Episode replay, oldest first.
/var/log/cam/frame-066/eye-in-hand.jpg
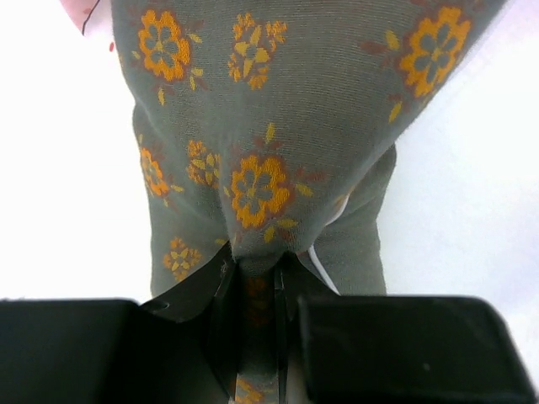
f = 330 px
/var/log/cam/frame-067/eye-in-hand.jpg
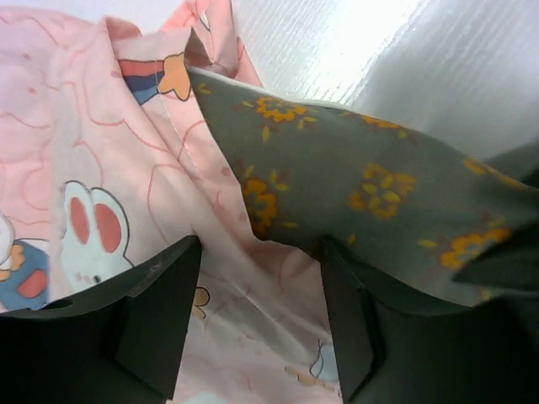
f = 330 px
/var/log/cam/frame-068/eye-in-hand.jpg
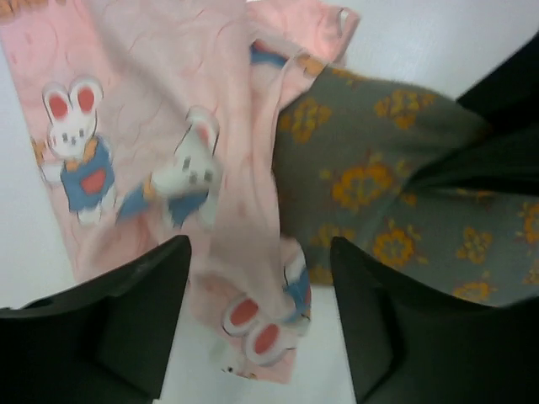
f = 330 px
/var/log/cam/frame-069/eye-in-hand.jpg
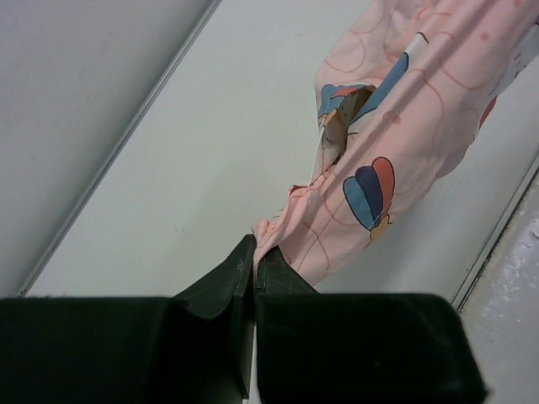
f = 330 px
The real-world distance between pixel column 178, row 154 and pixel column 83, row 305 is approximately 69.7 centimetres.
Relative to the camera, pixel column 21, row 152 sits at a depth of 59.3 centimetres.
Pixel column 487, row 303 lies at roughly 50.2 centimetres from the camera.
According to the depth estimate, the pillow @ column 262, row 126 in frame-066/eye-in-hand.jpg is 10.8 centimetres from the camera.
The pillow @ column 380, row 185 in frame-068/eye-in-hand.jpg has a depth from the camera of 13.9 centimetres.
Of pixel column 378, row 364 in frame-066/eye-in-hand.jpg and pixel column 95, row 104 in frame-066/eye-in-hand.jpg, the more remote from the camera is pixel column 95, row 104 in frame-066/eye-in-hand.jpg.
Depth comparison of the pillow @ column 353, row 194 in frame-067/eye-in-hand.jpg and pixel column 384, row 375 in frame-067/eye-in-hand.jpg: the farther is the pillow @ column 353, row 194 in frame-067/eye-in-hand.jpg.
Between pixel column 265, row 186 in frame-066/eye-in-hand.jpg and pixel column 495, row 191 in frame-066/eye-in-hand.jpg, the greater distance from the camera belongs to pixel column 495, row 191 in frame-066/eye-in-hand.jpg.
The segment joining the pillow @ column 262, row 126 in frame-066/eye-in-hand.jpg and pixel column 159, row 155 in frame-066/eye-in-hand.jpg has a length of 5.4 centimetres.
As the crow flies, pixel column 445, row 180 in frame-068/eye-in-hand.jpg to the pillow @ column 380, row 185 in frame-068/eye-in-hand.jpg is 2.6 centimetres.
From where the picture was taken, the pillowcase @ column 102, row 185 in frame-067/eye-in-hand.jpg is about 14.6 centimetres away.
